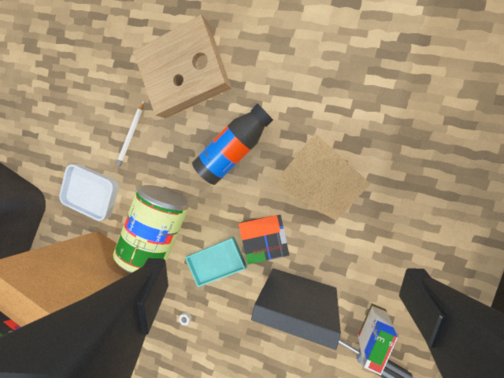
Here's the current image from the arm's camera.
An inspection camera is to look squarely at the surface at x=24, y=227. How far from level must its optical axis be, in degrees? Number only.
0

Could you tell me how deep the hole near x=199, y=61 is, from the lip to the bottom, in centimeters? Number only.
1

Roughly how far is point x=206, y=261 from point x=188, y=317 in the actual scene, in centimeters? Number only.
9

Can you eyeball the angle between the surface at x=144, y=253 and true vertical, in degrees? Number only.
59

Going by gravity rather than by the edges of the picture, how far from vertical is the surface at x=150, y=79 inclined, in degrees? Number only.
90

